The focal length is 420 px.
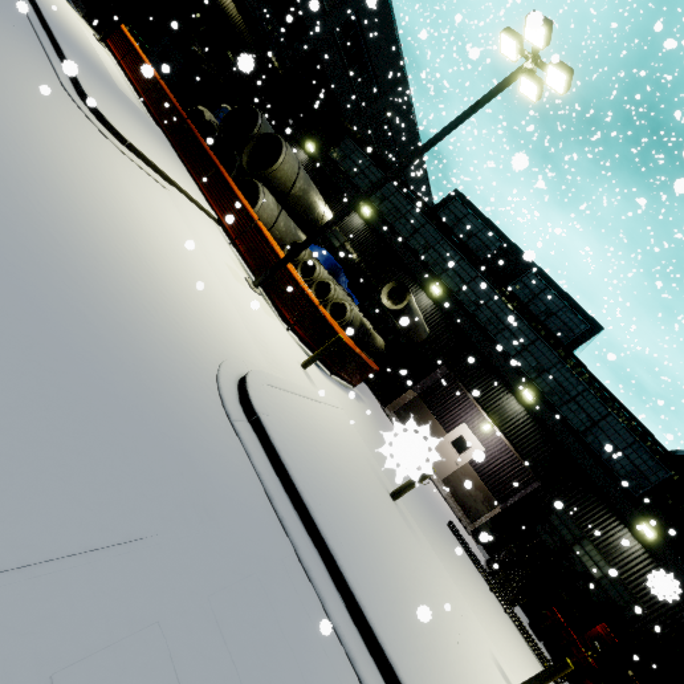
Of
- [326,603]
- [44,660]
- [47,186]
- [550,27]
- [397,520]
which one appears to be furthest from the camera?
[550,27]

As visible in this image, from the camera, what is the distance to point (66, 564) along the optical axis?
2.70m

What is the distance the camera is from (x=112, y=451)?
364 centimetres

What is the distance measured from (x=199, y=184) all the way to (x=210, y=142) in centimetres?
310

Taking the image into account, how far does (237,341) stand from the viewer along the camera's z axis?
845 cm

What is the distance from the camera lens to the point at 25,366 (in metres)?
3.38

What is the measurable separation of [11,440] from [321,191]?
75.2ft

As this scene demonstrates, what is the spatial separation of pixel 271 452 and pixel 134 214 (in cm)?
544

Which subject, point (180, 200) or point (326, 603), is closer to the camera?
point (326, 603)

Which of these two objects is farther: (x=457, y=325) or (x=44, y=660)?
(x=457, y=325)

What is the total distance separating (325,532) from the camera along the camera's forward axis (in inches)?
219

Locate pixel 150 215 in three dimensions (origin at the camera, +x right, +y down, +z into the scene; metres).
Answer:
(-4.10, -2.71, 8.83)

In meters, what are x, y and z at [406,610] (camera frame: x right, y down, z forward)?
(0.92, 3.88, 6.31)

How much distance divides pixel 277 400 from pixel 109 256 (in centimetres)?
347

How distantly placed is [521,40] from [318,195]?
10.1 meters

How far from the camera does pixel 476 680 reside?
6952 millimetres

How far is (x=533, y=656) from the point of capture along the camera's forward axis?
12.7 m

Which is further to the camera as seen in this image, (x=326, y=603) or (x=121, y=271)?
(x=121, y=271)

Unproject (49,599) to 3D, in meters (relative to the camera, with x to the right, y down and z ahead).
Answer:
(-1.72, 1.51, 2.48)

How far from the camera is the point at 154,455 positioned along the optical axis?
4.08 m

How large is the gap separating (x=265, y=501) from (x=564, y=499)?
1536 centimetres

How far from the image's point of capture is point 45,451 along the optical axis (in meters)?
3.07

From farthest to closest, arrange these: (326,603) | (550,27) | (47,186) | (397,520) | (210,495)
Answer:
(550,27) → (397,520) → (47,186) → (326,603) → (210,495)
